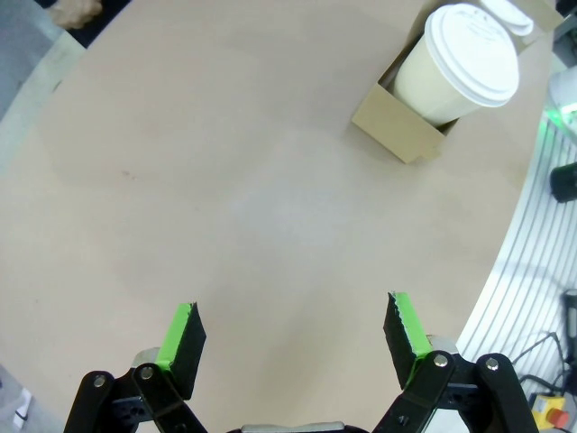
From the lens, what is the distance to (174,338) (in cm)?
10.9

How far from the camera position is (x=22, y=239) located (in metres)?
0.313

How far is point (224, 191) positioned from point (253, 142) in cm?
6.3

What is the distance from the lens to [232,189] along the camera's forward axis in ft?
1.129

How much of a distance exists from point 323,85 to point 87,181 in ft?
0.990

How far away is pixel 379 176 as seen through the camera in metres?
0.360

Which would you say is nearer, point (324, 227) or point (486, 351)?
point (324, 227)

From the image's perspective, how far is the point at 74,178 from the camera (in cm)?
32.8

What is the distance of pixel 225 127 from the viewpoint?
0.351 meters

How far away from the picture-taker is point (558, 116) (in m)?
0.571

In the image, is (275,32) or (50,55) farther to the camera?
(50,55)

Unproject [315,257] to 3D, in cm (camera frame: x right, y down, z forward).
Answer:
(2.9, 3.8, 34.4)

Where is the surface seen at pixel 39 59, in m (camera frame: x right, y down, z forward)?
(-1.306, -0.850, 1.195)

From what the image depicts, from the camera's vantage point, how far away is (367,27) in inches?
15.05

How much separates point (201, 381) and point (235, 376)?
1.52 inches

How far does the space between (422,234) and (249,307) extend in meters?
0.211

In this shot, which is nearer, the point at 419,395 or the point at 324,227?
the point at 419,395

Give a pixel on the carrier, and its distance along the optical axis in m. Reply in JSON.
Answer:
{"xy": [401, 127], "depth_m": 0.304}

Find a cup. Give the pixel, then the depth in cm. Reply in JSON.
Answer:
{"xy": [461, 64], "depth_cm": 17.8}
